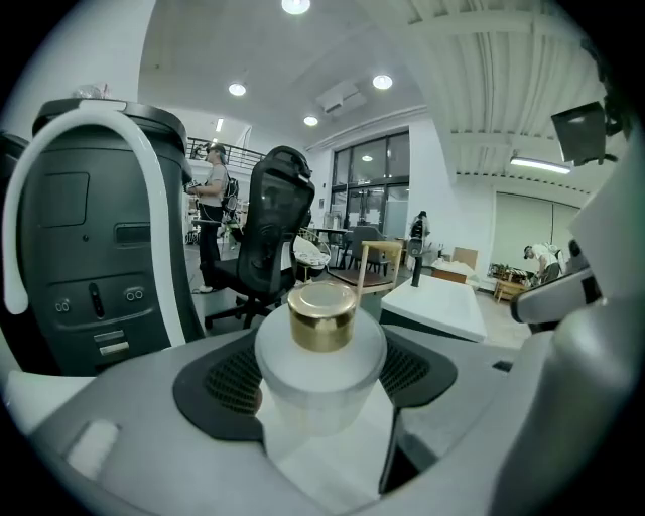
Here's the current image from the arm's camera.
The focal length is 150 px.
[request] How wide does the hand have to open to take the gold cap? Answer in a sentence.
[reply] That'd be about 24 mm.
